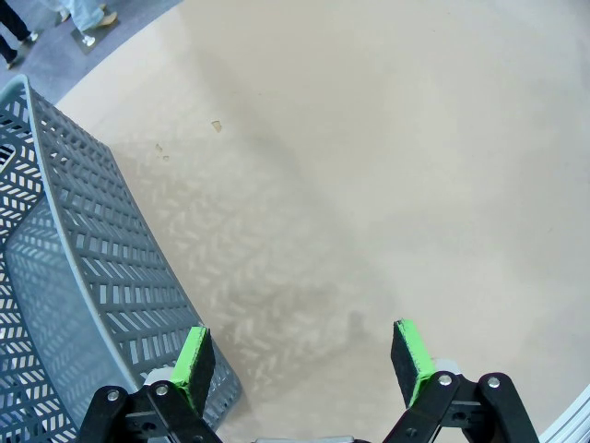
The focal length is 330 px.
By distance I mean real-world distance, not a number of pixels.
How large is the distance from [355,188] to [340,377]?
145mm

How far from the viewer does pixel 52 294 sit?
0.904 ft

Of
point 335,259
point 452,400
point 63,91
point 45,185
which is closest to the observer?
point 452,400

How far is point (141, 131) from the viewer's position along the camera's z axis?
29.3 cm

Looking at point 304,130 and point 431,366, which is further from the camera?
point 304,130

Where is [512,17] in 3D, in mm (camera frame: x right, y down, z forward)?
(244, -228, 261)

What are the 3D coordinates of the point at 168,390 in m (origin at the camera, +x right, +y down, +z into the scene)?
(-0.037, 0.050, 0.085)

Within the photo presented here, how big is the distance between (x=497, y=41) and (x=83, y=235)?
1.285 ft

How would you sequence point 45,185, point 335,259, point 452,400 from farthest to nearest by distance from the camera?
point 335,259 > point 45,185 > point 452,400

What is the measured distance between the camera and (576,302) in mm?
210

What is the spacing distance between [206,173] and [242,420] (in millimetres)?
208

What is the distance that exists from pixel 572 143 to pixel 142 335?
0.38 meters

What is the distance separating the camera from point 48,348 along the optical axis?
267 millimetres

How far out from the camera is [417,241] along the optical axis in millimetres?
241

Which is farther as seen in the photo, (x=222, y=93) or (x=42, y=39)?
(x=42, y=39)

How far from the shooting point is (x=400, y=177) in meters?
0.25

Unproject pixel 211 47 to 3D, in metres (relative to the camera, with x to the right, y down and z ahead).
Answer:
(-0.083, -0.177, 0.299)

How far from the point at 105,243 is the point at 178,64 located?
0.692ft

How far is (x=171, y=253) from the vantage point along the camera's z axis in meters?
0.27

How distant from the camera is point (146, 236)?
0.838 ft

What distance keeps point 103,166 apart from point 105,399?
22.8 cm

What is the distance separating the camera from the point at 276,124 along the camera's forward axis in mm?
273
